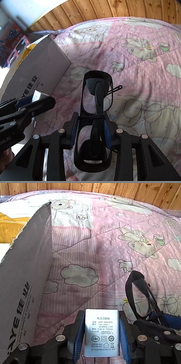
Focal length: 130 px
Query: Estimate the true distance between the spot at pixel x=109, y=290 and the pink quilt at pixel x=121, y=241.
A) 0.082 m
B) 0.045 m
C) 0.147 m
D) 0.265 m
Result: C) 0.147 m
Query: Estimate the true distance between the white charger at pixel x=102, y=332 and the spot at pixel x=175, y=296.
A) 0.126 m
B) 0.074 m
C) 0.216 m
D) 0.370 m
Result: C) 0.216 m
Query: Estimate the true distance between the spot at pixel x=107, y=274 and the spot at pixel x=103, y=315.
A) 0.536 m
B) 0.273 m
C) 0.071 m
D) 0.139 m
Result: D) 0.139 m
